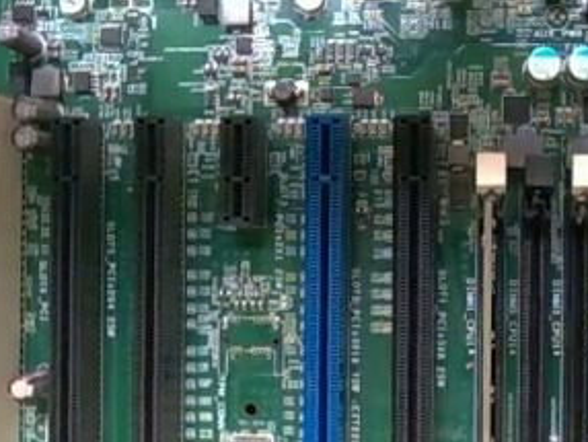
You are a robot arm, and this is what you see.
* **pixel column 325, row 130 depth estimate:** 19.1 centimeters
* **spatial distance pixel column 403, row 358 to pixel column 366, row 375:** 1.4 centimeters
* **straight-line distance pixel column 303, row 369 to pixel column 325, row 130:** 5.7 centimeters
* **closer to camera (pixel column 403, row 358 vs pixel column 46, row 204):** pixel column 403, row 358
